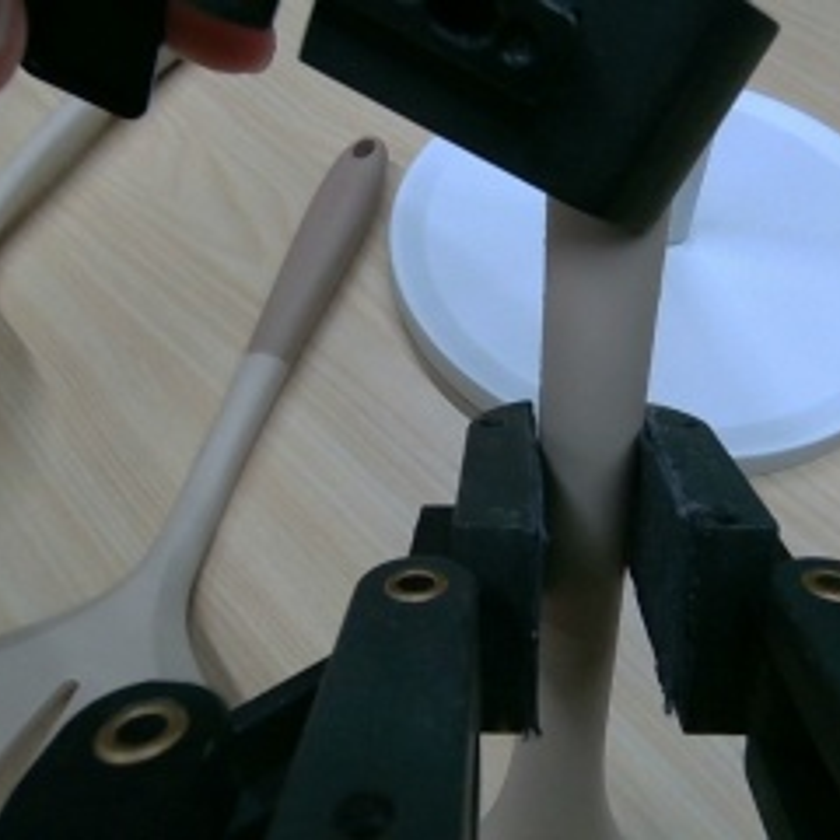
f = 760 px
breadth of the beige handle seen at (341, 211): 1 inch
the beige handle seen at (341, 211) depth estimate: 11 inches
